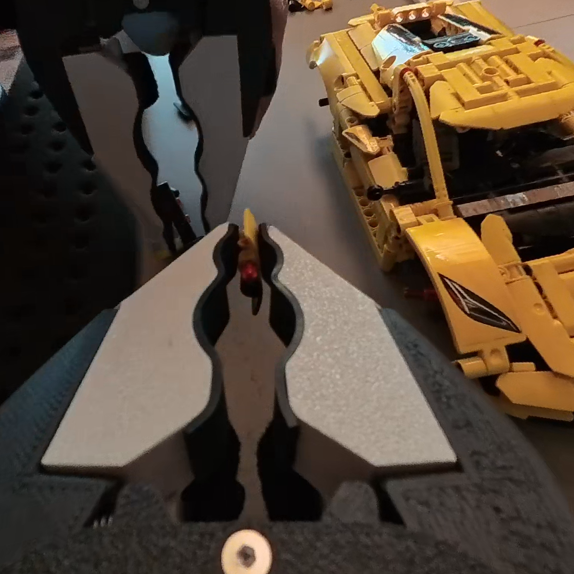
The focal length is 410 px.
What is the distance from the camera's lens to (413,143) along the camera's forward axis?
0.737ft

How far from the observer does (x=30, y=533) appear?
0.177 feet

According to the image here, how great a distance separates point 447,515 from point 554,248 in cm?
15.8

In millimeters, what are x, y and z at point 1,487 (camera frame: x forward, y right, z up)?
(59, -42, -29)

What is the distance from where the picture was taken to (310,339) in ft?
0.290

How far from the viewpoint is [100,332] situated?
0.284 feet

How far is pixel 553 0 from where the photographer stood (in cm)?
34.2

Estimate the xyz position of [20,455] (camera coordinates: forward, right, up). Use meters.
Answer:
(0.063, -0.042, -0.026)

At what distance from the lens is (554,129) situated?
21.5 centimetres

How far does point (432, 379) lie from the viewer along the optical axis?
8.1 cm

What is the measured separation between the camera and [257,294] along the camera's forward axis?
131mm

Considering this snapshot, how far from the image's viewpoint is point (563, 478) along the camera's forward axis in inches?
6.61

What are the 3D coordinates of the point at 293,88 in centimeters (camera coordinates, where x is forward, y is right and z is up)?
(31.6, 0.3, 15.4)
